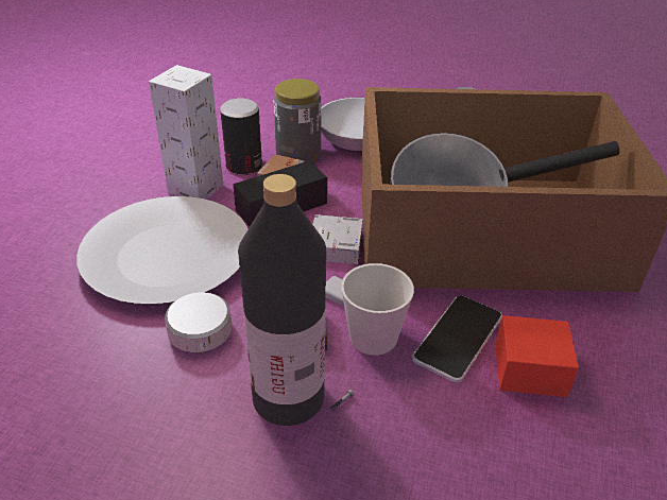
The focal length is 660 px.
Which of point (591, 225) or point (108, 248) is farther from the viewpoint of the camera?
point (108, 248)

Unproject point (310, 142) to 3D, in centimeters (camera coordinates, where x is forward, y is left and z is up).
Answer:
(116.9, 4.1, 19.1)

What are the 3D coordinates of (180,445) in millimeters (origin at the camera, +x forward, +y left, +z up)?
(746, 175, -222)

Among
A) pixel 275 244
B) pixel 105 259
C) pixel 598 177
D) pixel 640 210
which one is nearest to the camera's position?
pixel 275 244

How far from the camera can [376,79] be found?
4.913 feet

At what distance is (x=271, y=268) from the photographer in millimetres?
620

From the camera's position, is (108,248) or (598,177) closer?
(108,248)

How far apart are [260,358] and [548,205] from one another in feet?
1.413

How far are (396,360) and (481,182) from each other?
347mm

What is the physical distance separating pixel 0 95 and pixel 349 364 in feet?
3.410

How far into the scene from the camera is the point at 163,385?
2.661 feet

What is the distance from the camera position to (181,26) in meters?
1.725

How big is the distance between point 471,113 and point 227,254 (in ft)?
1.527

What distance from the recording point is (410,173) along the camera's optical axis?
1.054 m

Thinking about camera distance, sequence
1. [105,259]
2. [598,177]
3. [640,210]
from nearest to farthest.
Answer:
1. [640,210]
2. [105,259]
3. [598,177]

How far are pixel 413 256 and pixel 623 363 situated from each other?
307 millimetres

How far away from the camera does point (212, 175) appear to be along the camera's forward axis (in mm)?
1113

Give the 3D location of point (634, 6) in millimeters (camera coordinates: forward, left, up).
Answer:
(1901, -872, 704)

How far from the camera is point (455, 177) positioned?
106.6 cm

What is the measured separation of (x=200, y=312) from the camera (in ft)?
2.825

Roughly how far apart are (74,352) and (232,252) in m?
0.265

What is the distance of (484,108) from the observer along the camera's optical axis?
108.8 cm

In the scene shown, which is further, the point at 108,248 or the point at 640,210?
the point at 108,248
